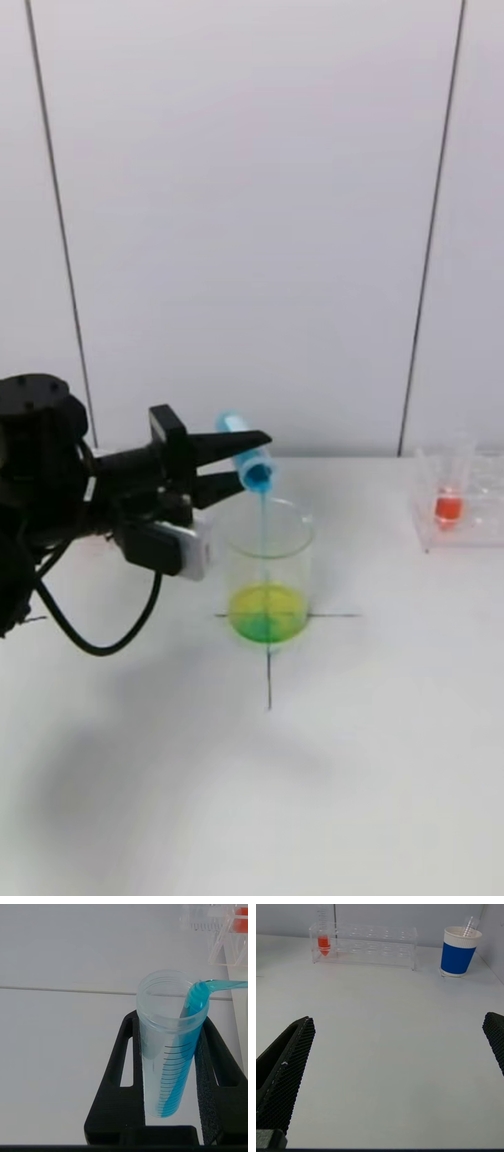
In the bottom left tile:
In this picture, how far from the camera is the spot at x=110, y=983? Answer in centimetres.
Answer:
Roughly 44.4 cm.
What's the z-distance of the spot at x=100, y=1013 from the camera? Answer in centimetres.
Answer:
Roughly 41.9 cm from the viewpoint.
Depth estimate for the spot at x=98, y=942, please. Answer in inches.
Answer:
19.1 in or so.
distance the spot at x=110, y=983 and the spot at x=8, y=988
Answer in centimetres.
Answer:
The distance is about 20.2 cm.
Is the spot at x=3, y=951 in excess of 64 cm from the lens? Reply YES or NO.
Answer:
NO.
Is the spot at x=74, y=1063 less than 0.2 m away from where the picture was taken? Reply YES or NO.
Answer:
NO.
